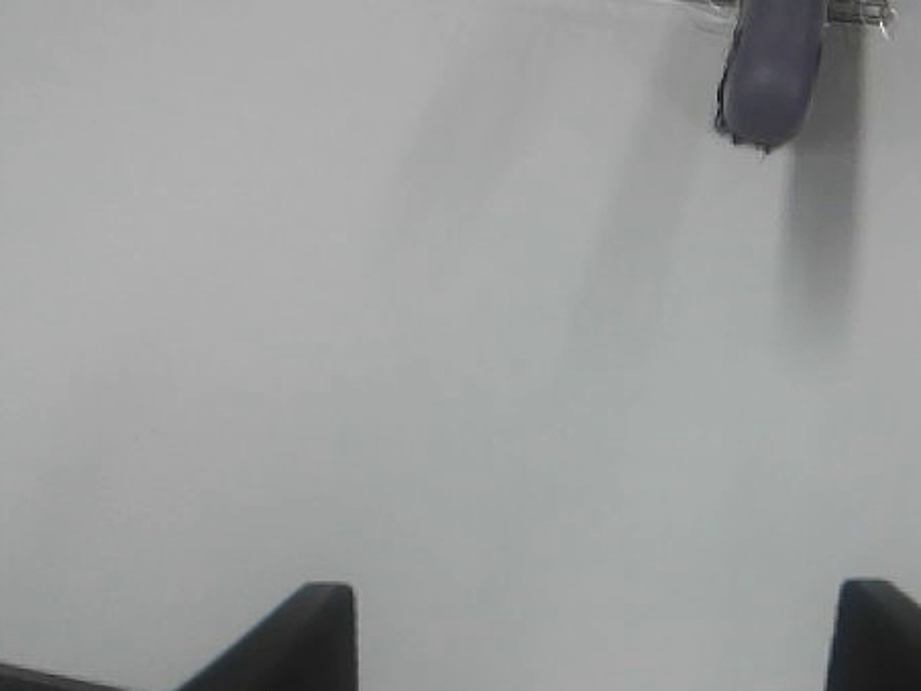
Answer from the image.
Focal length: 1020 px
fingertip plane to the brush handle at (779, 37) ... 9 inches
